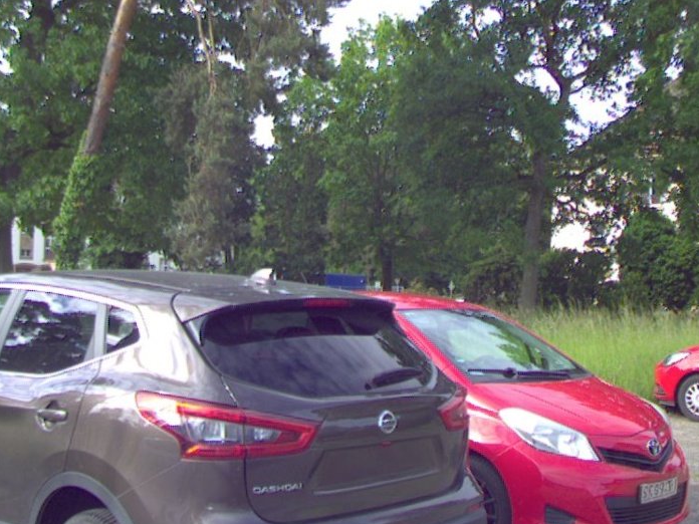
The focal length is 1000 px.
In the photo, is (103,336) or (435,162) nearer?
(103,336)

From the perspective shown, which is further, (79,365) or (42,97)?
(42,97)

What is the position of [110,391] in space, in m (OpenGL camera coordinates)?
(-0.91, -0.48, -3.73)

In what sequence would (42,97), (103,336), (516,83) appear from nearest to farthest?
(103,336) → (42,97) → (516,83)

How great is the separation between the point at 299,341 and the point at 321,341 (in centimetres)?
11

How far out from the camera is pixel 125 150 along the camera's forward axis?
97.8 ft

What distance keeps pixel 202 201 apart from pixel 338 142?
94.4ft

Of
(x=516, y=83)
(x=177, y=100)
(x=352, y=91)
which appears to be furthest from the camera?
(x=352, y=91)

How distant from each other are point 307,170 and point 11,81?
3012 cm

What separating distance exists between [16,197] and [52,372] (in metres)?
27.6

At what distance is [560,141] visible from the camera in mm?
32348

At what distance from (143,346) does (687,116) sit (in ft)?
104

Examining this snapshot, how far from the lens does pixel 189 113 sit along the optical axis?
2855cm

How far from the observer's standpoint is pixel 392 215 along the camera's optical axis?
201 ft

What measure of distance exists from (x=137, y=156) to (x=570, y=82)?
53.9 ft

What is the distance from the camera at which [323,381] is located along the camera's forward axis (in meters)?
3.72

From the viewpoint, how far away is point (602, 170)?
3914 cm

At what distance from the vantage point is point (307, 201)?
191ft

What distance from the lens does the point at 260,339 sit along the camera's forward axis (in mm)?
4401

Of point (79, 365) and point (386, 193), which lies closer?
point (79, 365)

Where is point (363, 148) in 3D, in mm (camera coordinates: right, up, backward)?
(663, 5918, -54289)

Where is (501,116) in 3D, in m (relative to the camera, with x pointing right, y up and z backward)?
(5.30, 4.92, -35.84)

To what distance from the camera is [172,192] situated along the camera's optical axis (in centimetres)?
3193
